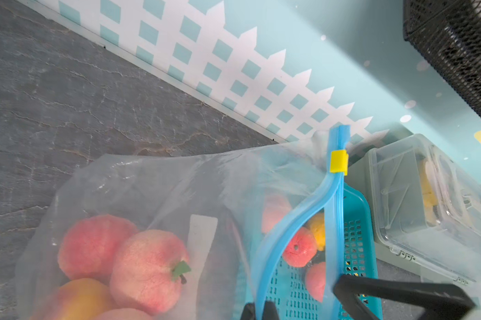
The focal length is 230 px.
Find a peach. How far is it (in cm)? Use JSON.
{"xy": [96, 236], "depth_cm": 25.1}
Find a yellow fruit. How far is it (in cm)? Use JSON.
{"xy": [82, 298], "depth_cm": 22.1}
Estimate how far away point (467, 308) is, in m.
0.14
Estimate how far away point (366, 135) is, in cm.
56.7
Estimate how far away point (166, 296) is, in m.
0.25
